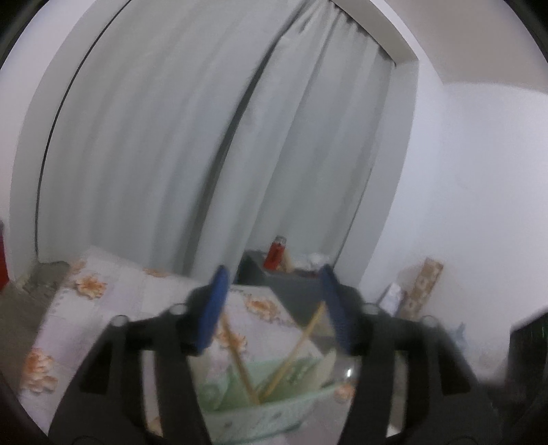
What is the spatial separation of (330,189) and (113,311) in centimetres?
139.8

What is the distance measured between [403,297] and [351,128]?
142.4 centimetres

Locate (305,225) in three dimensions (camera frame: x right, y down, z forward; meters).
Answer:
(0.211, 0.054, 1.439)

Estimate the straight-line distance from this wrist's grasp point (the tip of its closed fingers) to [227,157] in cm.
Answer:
89.2

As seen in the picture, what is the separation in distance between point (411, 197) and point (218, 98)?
1456 mm

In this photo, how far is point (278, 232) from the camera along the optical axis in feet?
4.493

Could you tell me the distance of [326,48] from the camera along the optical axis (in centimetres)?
108.8

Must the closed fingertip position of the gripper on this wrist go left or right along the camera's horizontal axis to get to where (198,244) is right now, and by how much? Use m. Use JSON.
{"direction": "left", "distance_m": 0.367}

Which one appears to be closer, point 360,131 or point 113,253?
point 113,253

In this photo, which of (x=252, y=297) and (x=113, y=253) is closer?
(x=252, y=297)

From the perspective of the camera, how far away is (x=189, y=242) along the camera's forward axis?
1040mm

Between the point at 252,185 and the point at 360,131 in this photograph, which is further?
the point at 360,131

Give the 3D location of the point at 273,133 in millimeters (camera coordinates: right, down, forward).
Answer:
(-9, -447, 1059)

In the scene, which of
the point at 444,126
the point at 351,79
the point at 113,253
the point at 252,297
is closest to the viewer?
the point at 252,297

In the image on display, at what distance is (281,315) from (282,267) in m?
0.663

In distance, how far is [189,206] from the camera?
3.291 ft

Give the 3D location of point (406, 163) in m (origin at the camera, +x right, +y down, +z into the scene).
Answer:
(0.938, -0.384, 1.253)

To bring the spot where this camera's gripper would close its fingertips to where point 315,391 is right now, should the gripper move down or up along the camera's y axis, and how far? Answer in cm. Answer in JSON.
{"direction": "down", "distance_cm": 16.9}

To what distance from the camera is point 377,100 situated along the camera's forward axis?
1.404 metres

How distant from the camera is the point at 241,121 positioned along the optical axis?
3.008ft

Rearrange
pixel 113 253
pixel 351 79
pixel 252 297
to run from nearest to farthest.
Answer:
1. pixel 252 297
2. pixel 113 253
3. pixel 351 79

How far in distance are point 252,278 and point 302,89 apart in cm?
112.7

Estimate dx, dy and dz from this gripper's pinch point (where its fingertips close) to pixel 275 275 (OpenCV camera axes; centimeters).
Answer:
(0.6, 27.3, 96.8)

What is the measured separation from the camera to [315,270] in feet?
4.391

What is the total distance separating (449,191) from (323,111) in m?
1.277

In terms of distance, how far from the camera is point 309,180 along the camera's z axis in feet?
4.425

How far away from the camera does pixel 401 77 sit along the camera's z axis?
1.323m
